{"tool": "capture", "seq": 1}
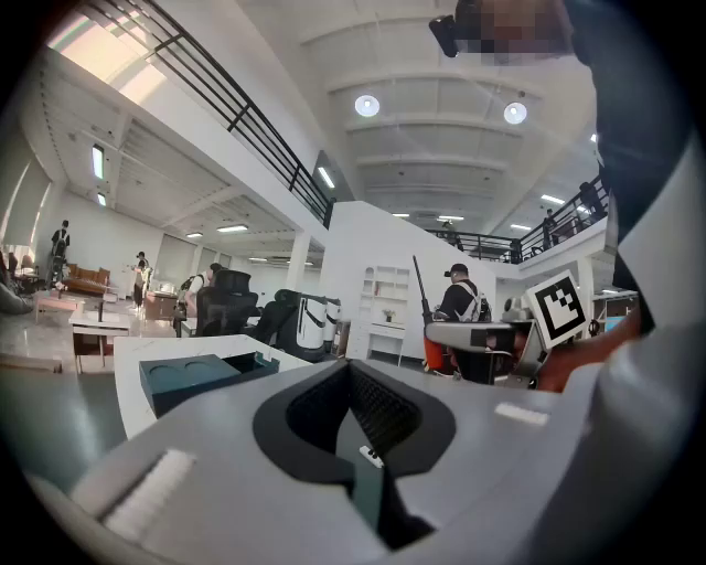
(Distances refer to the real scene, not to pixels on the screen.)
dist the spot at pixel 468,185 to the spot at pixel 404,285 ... 5.1 m.
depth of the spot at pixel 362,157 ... 5.2 m.
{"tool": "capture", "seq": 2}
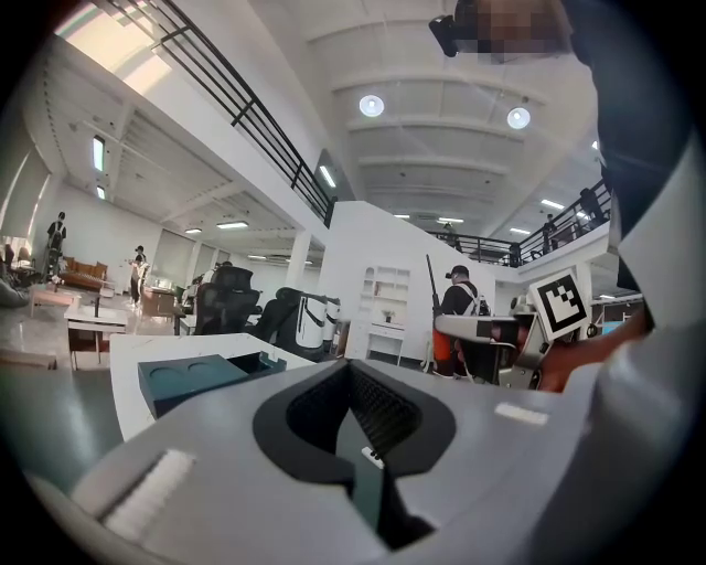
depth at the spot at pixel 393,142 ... 4.3 m.
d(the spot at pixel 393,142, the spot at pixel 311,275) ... 5.2 m.
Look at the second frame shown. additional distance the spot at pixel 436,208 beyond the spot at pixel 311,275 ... 0.9 m.
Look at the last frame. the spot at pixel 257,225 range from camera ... 4.1 m.
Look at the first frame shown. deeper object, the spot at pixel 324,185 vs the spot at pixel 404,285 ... The spot at pixel 324,185.
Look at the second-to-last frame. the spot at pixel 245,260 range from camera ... 6.5 m.
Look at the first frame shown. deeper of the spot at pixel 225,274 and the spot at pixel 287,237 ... The spot at pixel 287,237.
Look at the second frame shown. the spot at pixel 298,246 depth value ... 3.3 m.
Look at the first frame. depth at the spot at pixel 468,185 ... 5.0 m.
